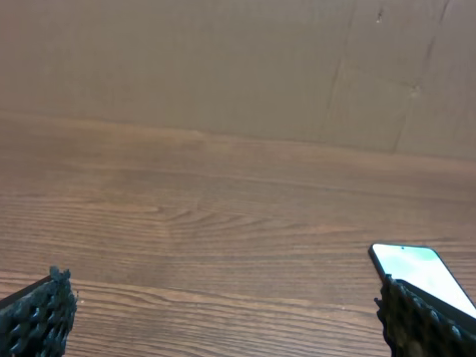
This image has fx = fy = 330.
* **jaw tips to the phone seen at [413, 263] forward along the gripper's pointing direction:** 20.1 centimeters
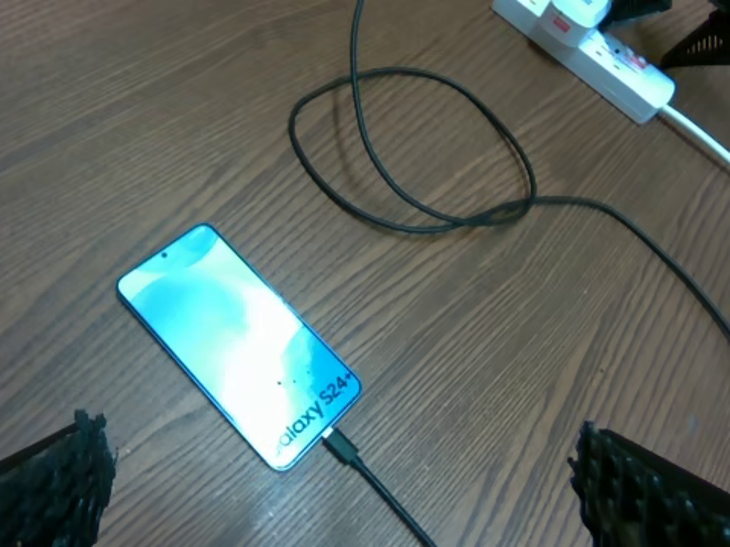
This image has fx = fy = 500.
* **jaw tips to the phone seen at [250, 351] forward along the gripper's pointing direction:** 18.5 centimeters
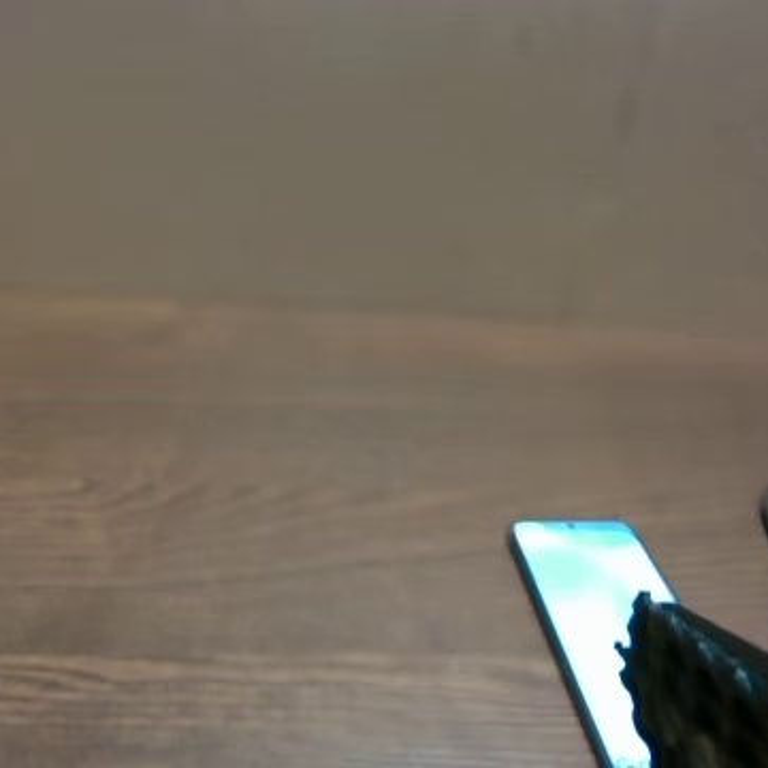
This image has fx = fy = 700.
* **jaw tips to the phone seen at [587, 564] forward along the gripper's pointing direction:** 22.7 centimeters
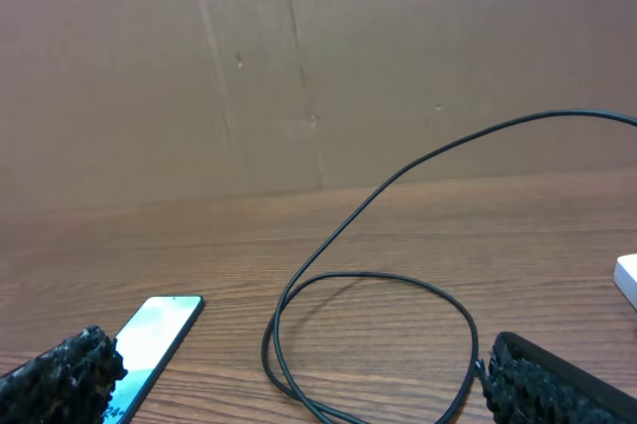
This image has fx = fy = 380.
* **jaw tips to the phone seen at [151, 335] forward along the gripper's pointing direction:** 22.3 centimeters
